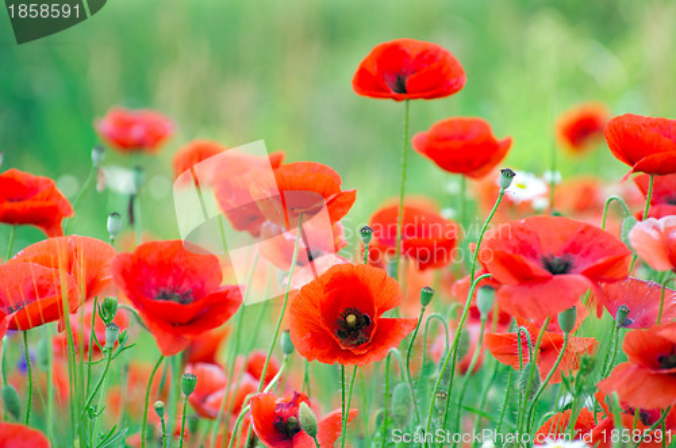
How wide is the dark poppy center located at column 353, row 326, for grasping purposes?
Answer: It's about 2.1 cm across.
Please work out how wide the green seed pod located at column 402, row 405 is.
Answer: Something like 1.0 cm.
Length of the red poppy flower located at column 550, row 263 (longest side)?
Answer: About 7.3 cm.
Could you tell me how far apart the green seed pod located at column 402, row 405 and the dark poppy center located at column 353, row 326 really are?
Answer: They're about 5.0 cm apart.
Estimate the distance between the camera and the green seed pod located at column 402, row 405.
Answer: About 63.2 cm from the camera.
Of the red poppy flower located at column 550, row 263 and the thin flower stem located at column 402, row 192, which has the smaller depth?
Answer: Closer: the red poppy flower
